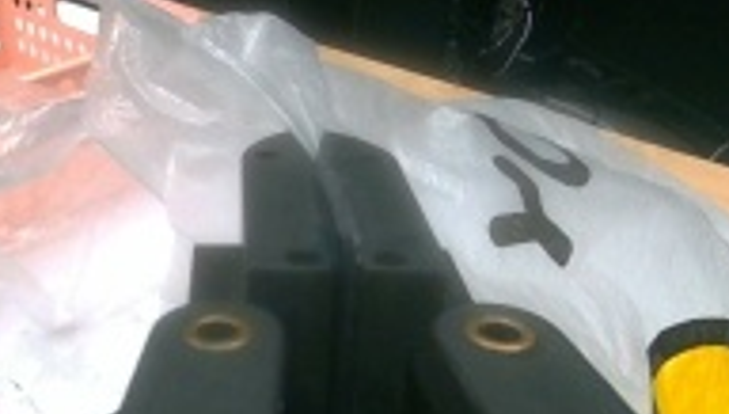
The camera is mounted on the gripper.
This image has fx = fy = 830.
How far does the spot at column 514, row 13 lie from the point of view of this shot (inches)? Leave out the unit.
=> 79.9
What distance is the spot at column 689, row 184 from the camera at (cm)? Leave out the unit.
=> 46.9
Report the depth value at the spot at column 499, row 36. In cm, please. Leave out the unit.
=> 206.3
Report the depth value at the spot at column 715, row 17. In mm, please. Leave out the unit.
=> 1747
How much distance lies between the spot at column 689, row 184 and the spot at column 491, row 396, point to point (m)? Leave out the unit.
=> 0.434
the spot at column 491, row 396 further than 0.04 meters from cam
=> Yep.
